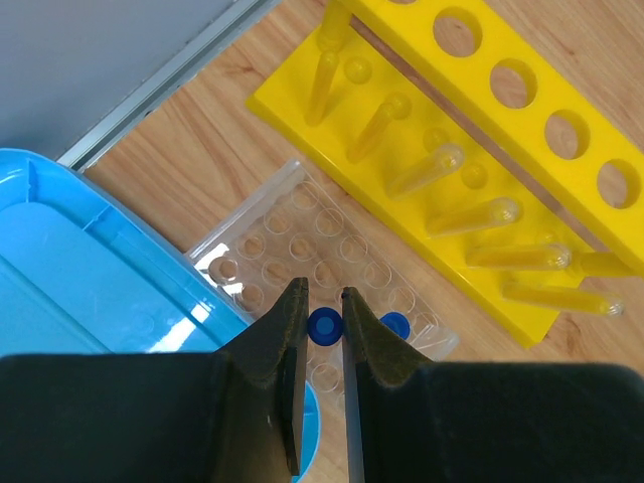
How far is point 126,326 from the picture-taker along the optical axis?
20.9 cm

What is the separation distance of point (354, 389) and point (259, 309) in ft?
0.53

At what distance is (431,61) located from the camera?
0.16 meters

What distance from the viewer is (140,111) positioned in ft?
0.91

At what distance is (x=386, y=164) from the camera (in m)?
0.23

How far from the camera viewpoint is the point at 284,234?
0.768 ft

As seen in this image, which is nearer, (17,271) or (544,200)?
(17,271)

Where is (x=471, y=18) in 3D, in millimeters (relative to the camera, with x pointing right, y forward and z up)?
(60, 164, 95)

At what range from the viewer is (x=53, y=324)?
20.4 centimetres

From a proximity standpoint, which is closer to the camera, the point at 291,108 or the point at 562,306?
the point at 562,306

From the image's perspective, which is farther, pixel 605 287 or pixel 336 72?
pixel 605 287

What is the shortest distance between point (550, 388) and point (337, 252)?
0.21 meters

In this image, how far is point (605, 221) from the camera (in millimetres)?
166

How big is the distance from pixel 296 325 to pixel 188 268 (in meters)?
0.13

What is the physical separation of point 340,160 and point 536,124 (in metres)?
0.10

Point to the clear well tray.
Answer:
[292, 242]

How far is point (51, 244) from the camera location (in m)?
0.21

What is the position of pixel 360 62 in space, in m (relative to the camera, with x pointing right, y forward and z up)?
(0.019, 0.233, 0.109)
